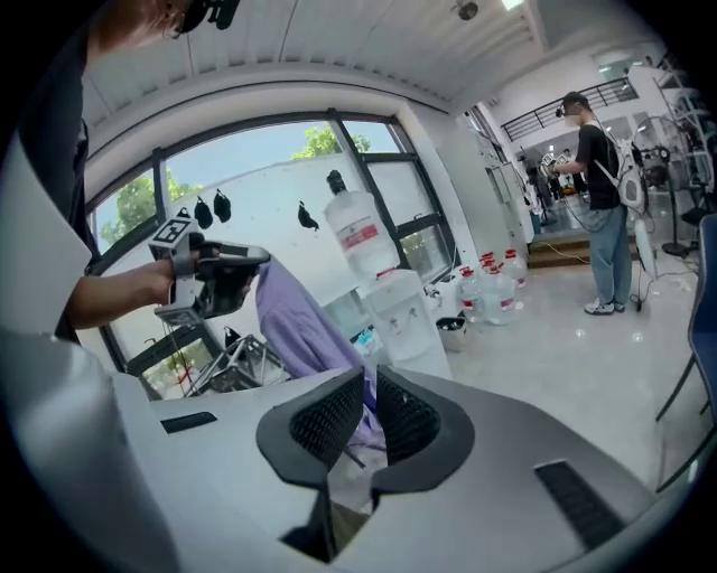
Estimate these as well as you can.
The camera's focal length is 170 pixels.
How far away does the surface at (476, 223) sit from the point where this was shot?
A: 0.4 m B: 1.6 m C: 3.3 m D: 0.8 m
B
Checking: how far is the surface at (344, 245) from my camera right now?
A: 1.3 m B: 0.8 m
B
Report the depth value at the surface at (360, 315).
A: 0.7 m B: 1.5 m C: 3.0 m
B
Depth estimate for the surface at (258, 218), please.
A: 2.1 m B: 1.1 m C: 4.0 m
B
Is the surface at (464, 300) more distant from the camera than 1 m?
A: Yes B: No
A
